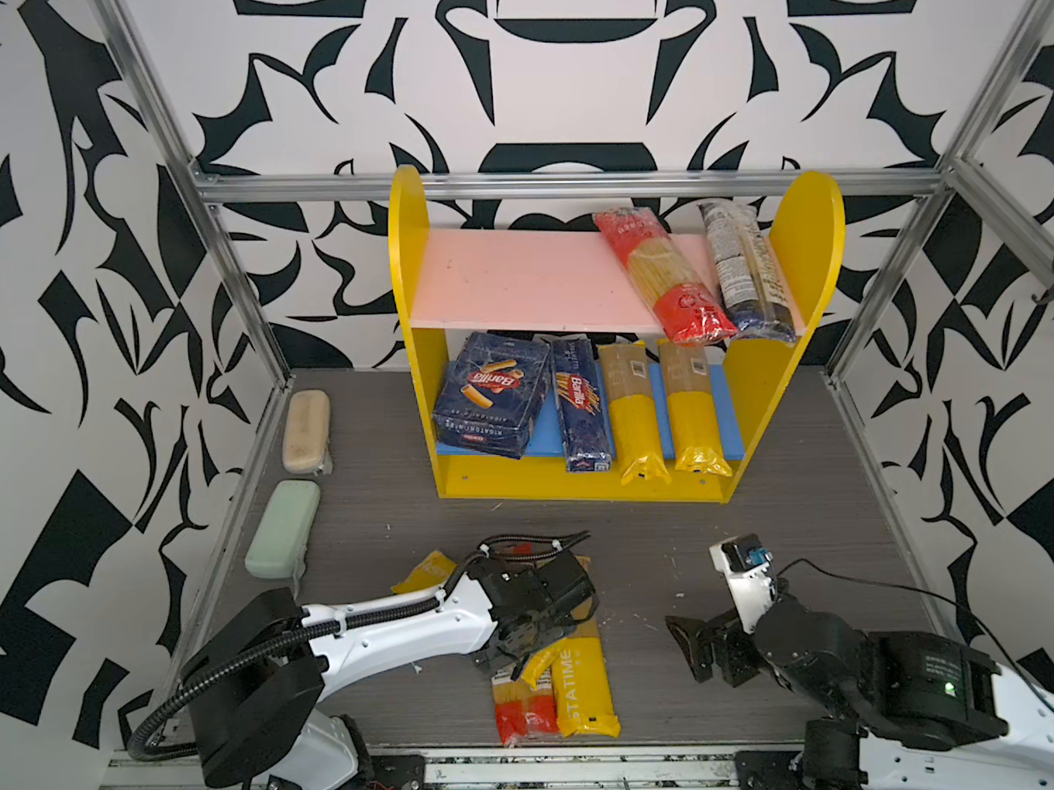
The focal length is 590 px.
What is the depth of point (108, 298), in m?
0.779
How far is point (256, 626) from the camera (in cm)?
44.3
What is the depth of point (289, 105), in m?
0.866
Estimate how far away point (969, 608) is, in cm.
90.6
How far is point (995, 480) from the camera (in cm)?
85.5
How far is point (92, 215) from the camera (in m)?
0.754
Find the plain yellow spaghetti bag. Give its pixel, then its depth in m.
(623, 365), 1.007 m
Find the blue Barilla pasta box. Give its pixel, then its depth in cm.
(488, 383), 92.6 cm
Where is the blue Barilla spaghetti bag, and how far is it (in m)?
(584, 419), 0.916 m
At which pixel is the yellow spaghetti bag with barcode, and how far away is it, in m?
(695, 411), 0.949 m
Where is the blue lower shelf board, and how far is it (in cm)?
(720, 381), 100.9 cm
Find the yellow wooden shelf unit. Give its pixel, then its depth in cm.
(818, 238), 66.3 cm
